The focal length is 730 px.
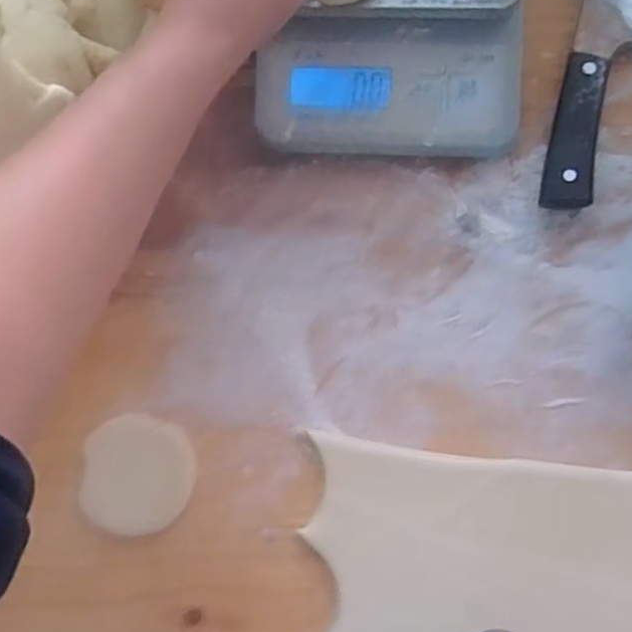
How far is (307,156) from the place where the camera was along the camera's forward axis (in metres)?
0.463

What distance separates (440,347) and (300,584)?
16.4cm

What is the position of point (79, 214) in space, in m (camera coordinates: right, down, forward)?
(-0.094, -0.041, 0.314)

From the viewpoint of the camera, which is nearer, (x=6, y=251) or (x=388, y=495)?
(x=6, y=251)

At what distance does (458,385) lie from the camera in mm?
435

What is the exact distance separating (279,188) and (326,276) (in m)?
0.064

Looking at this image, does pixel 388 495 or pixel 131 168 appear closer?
pixel 131 168

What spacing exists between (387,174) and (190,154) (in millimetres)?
129

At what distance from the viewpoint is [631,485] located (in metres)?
0.411

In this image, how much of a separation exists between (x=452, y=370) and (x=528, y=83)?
0.187m

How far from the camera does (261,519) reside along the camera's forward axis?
0.442 m

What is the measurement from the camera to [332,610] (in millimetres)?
424

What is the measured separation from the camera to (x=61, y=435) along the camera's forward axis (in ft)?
1.528

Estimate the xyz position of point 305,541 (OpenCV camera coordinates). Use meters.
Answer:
(-0.005, 0.133, 0.429)

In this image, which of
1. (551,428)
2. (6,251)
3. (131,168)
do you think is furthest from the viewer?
(551,428)

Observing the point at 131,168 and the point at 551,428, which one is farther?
the point at 551,428

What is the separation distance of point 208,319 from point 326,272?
0.258ft

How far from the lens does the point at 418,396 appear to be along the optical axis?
1.438 ft

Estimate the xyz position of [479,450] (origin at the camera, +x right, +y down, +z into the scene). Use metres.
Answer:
(0.100, 0.082, 0.429)

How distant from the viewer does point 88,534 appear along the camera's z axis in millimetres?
458

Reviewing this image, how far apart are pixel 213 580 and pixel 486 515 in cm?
16.8

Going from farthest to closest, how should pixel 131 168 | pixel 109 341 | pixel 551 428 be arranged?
pixel 109 341 → pixel 551 428 → pixel 131 168

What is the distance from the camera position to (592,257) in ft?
1.387
